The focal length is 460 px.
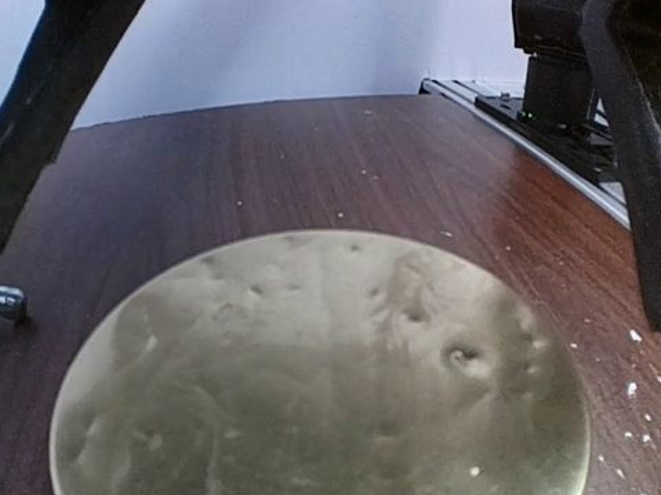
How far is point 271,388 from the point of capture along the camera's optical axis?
0.064m

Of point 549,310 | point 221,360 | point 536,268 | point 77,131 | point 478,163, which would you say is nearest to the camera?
point 221,360

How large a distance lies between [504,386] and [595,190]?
0.279 m

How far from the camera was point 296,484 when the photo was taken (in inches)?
2.00

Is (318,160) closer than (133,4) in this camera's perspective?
No

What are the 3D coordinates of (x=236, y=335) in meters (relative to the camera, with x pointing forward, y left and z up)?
(0.073, 0.015, -0.014)

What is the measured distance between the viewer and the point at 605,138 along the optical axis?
1.145 feet

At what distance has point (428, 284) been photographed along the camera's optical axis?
0.082 metres

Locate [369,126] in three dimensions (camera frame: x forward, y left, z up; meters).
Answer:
(0.389, -0.033, 0.104)

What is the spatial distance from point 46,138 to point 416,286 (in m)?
0.069

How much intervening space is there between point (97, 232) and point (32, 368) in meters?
0.107

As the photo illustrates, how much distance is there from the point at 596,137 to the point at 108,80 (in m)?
0.514

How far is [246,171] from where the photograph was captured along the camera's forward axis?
30.5 cm

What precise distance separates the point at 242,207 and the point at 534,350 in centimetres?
21.3

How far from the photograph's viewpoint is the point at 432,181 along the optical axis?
0.291 meters

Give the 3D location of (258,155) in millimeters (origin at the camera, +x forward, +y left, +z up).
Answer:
(332, 52, 68)

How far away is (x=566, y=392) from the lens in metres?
0.060

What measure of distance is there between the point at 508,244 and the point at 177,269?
7.22 inches

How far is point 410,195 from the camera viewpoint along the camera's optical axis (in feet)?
0.894

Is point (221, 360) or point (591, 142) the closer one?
point (221, 360)

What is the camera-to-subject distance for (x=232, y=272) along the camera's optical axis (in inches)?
3.41

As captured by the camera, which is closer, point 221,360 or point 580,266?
point 221,360

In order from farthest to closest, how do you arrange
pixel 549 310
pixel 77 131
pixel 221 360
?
1. pixel 77 131
2. pixel 549 310
3. pixel 221 360
